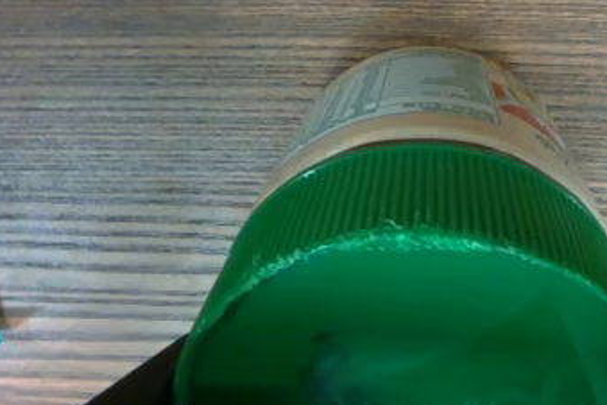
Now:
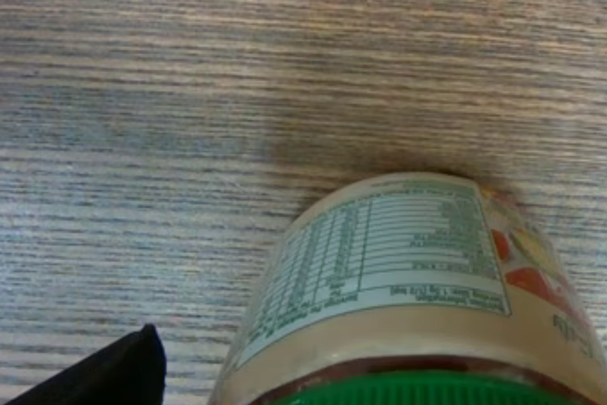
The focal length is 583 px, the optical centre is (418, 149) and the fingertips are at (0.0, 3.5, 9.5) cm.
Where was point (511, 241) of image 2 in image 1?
[507, 90]
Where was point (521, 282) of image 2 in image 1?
[512, 111]
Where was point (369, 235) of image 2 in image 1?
[388, 78]
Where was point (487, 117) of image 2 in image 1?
out of view
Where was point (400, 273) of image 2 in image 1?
[411, 97]
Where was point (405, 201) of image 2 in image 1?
[419, 60]
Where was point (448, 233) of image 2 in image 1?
[453, 78]
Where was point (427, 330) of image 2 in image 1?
[429, 124]
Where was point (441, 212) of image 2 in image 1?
[449, 66]
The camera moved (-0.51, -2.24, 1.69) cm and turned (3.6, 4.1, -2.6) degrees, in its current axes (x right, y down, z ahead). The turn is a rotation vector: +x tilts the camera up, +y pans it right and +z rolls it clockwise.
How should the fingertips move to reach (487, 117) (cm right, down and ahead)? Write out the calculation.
In image 1: out of view, so can't triangulate
Depth ≈ 11.9 cm
Right of the camera = (x − centre x) × depth / focal length = (487 − 418) × 11.9 / 583 = 1.4 cm
Down from the camera = (y − centre y) × depth / focal length = (117 − 149) × 11.9 / 583 = -0.7 cm
From the fingertips = (right, down, depth) − fingertips = (1.4, -0.7, 11.9) − (0.0, 3.5, 9.5) = (1.4, -4.2, 2.4) cm
Would the fingertips close on that exact spot? no
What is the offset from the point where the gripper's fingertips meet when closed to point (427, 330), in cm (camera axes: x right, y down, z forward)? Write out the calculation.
In image 1: (429, 124)
Lens distortion: small
Corrected for the turn = (429, 124) rotated by (-3.6, -4.1, 2.6) degrees = (388, 160)
Parallax in y = 160 − 330 = -170 px
Pixels from centre = 160 − 149 = 11 px
Depth = (focal length × move down − pixels from centre × move ahead) / parallax = (583 × (-2.24) − 11 × 1.69) / (-170) = (-1305.92 − 18.59) / (-170) = -1324.51 / (-170) = 7.8 cm
Right of the camera = (x − centre x) × depth / focal length = (427 − 418) × 7.8 / 583 = 0.1 cm
Down from the camera = (y − centre y) × depth / focal length = (330 − 149) × 7.8 / 583 = 2.4 cm
From the fingertips = (right, down, depth) − fingertips = (0.1, 2.4, 7.8) − (0.0, 3.5, 9.5) = (0.1, -1.1, -1.7) cm
Would the fingertips close on that exact spot? maybe
